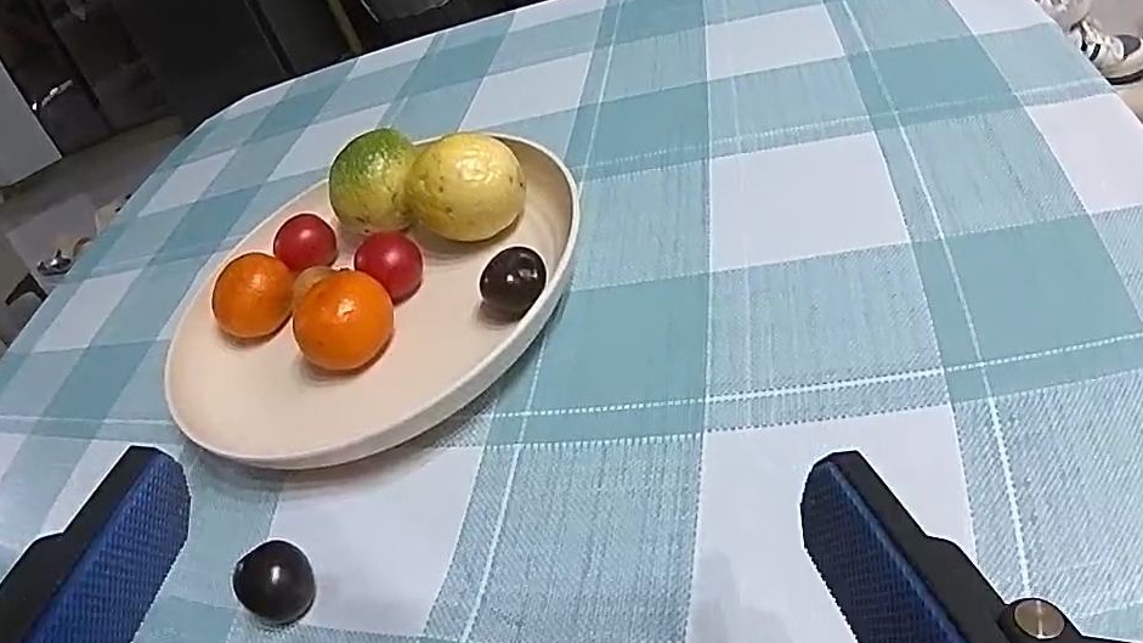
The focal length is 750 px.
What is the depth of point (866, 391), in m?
0.202
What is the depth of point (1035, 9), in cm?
31.3
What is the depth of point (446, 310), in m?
0.305
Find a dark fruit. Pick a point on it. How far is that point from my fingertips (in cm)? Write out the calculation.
Where the fingertips would meet: at (502, 462), depth ~ 12.9 cm
Dark fruit: at (510, 283), depth ~ 27.4 cm
Forward = object depth - fingertip depth = 27.4 - 12.9 = 14.5 cm
Right of the fingertips ~ 0.4 cm
Down from the fingertips ~ -2.6 cm
Straight-line distance = sqrt(forward**2 + right**2 + down**2) = sqrt(14.5**2 + 0.4**2 + (-2.6)**2) = 14.7 cm
